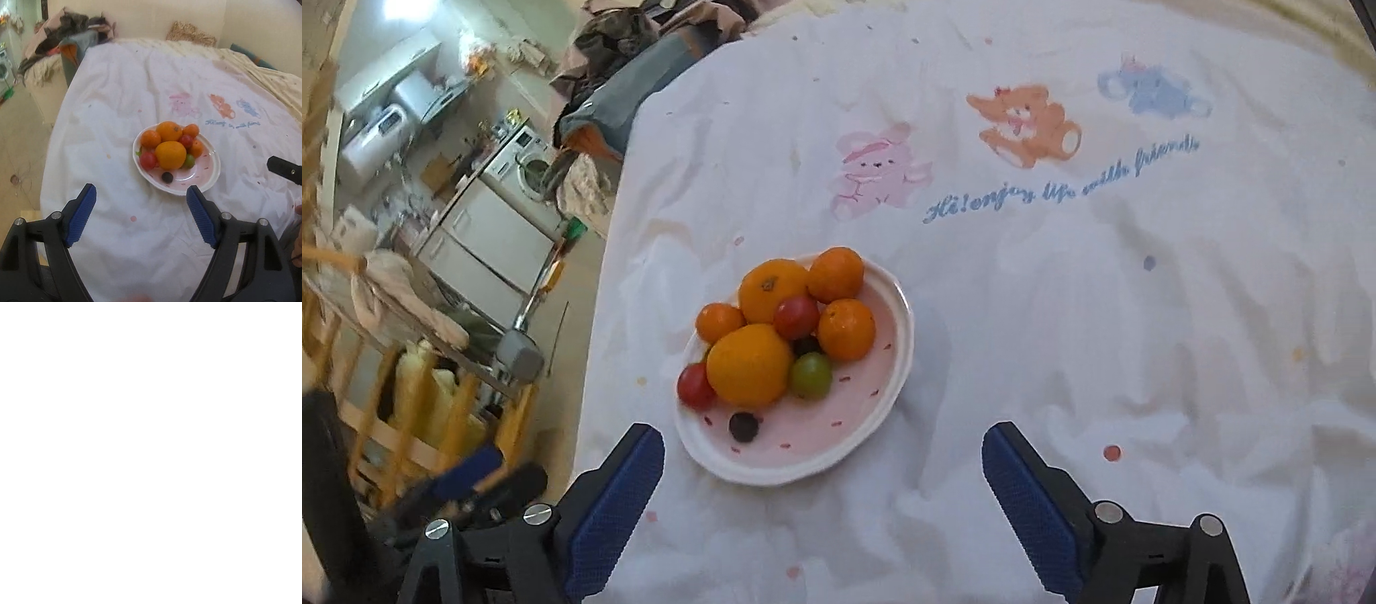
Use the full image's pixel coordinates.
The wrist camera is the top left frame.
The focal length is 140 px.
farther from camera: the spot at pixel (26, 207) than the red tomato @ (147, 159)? yes
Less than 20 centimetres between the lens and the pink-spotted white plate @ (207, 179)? no
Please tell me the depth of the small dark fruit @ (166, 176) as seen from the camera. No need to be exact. approx. 27 centimetres
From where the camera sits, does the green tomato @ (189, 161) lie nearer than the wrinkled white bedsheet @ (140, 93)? yes
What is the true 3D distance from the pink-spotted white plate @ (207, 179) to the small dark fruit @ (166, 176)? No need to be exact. approx. 9 centimetres
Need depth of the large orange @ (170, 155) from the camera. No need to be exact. approx. 27 centimetres
